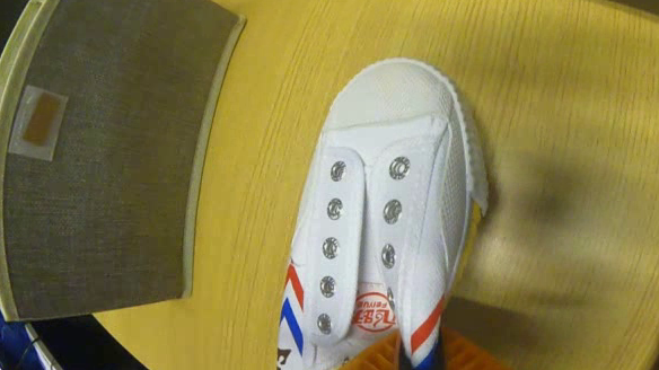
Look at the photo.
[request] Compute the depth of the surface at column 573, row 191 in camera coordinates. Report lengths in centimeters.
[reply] Roughly 17 centimetres from the viewpoint.
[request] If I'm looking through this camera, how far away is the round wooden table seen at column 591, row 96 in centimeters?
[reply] 16 centimetres, roughly.
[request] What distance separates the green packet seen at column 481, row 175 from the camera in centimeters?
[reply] I can't spot any green packet.
